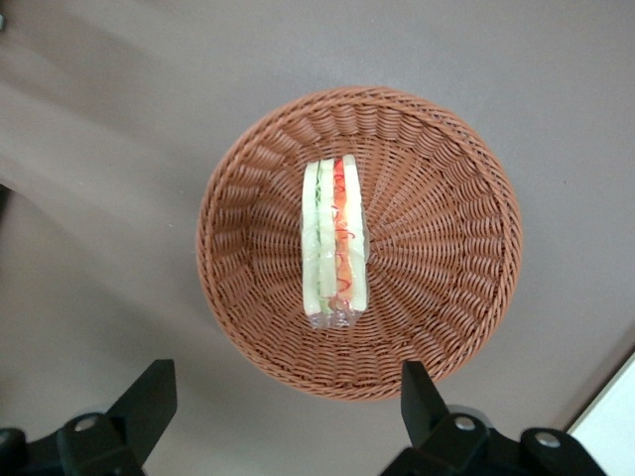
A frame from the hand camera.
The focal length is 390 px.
Find the left/right offset of the basket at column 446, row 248 relative to the tips of the gripper. Answer in centimetres.
=> right: 13.9 cm
Sideways adjustment for the sandwich in centimetres?
=> right: 2.6 cm
In the wrist camera, up or down from the end effector centerline, how far is the sandwich in centimetres?
=> up: 2.5 cm
Tool tip moves 40 cm along its heading. Still short of the basket afterwards?
=> no
Does the TCP fall short of the sandwich after 6.4 cm along its heading?
=> yes
Quick one: in the hand's frame, is the basket up or down from the tool line, and how far in centimetres?
=> up: 1.1 cm
